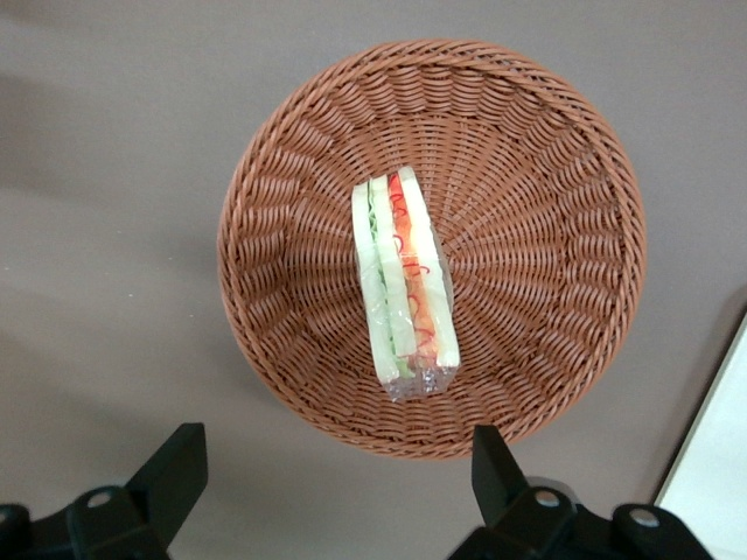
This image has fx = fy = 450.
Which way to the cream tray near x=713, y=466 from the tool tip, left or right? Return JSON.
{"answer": "right"}
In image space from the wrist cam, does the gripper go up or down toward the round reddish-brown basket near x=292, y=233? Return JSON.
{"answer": "up"}
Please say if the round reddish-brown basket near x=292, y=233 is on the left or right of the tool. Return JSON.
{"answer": "left"}
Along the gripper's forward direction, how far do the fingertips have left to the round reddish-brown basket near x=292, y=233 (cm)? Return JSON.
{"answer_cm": 20.2}
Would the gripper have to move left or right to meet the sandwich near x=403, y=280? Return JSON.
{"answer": "right"}
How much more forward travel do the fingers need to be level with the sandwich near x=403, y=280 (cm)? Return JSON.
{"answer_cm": 11.6}
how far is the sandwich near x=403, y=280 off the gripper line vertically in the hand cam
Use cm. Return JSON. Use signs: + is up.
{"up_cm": 3.7}
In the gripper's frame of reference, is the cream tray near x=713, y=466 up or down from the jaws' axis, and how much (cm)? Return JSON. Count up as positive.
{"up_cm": -14.2}
